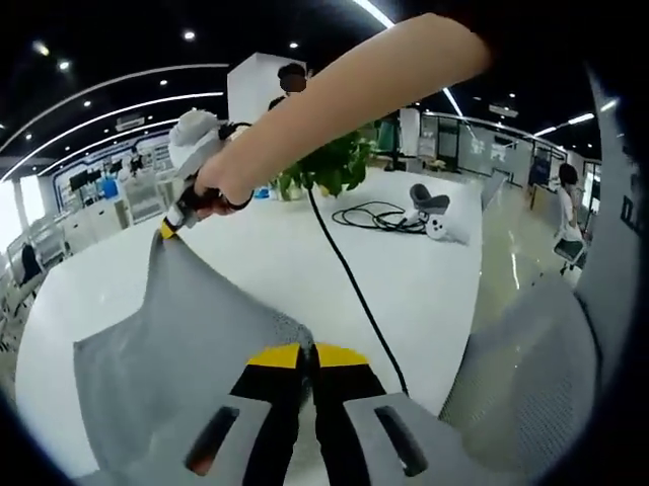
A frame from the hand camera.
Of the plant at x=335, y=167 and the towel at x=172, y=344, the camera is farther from the plant.
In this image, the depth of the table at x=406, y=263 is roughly 43.6 centimetres.
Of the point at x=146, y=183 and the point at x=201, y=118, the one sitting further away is the point at x=146, y=183.
